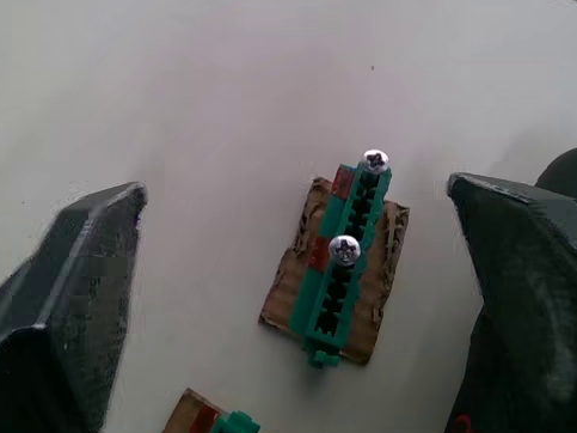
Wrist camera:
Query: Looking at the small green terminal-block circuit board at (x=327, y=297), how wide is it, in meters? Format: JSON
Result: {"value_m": 0.012}
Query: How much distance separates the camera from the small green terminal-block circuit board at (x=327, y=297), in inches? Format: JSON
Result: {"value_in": 4.1}
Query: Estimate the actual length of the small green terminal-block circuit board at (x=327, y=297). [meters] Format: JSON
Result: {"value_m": 0.046}
